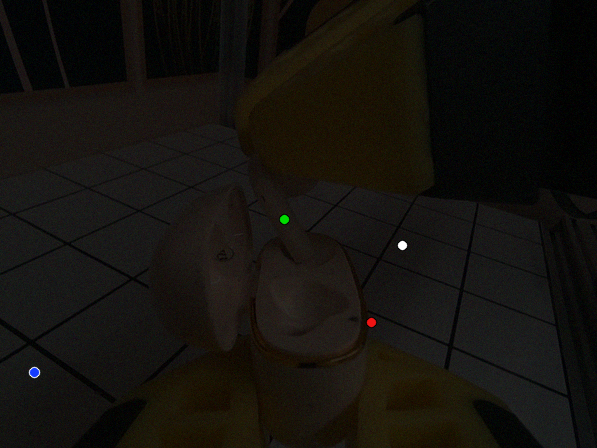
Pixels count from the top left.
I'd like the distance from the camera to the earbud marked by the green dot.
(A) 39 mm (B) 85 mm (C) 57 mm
B
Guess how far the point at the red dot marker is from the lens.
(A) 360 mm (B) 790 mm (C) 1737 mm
A
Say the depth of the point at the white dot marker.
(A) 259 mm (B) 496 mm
B
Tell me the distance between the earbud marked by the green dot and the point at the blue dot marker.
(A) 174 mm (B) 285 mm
B
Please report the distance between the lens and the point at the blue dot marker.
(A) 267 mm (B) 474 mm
A
